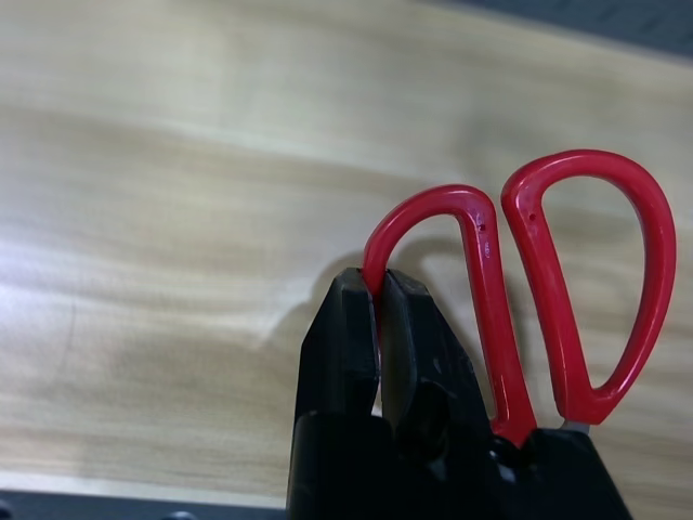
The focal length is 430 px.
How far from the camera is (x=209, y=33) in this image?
0.198 meters

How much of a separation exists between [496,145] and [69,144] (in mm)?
183

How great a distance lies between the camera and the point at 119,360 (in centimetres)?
15.5

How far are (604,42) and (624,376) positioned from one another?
0.571 feet

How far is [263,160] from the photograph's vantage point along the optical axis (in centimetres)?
18.2

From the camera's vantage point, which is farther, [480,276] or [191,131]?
[191,131]

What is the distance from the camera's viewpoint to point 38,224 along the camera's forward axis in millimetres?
167

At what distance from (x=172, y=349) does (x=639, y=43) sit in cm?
25.8

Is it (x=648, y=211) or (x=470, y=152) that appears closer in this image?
(x=648, y=211)

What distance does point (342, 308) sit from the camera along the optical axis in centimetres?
10.1

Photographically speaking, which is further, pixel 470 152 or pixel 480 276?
pixel 470 152

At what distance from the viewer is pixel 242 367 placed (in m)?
0.157

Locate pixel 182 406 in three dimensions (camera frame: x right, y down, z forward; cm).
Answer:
(-5.7, 5.1, 15.2)

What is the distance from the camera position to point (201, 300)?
163 millimetres

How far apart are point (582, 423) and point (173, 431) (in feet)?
0.431

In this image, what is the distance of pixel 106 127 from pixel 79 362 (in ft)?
0.319

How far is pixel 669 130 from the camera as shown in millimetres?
200

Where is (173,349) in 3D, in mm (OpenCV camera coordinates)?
(-62, 32, 157)

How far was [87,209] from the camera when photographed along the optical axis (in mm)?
170

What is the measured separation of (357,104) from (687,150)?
6.07 inches

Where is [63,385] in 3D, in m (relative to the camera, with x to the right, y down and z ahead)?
(-0.099, 0.043, 0.151)
